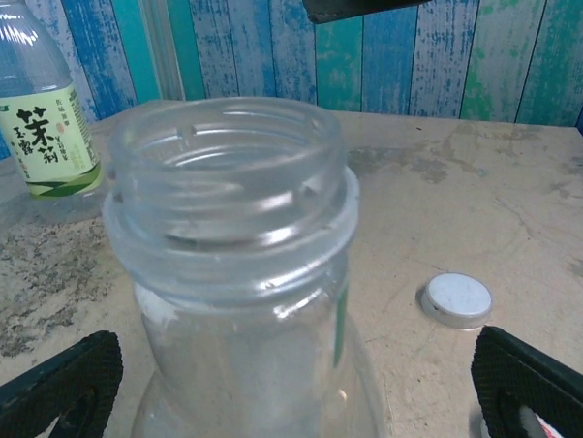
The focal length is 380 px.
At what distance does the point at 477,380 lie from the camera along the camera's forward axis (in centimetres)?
9.3

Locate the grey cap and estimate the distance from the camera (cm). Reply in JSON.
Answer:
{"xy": [456, 299], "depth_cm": 22.9}

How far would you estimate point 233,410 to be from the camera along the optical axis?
0.19 m

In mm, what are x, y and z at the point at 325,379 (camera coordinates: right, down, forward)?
(18, 84, 198)

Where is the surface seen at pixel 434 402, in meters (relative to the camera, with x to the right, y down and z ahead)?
(0.071, 0.091, 0.186)

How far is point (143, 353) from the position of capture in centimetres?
22.0

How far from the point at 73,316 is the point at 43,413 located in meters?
0.21

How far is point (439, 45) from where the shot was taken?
0.56 meters

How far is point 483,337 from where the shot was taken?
9.0 centimetres

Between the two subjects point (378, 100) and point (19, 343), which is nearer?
point (19, 343)

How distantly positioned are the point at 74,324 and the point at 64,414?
186 millimetres

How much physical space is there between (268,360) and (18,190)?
373 mm

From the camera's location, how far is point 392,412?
0.598ft

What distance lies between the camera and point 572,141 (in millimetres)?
458

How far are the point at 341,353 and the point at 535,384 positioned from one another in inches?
5.89

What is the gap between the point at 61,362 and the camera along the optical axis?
0.07 metres

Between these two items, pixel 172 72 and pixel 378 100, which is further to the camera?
pixel 172 72

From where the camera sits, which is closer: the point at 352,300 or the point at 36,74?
the point at 352,300
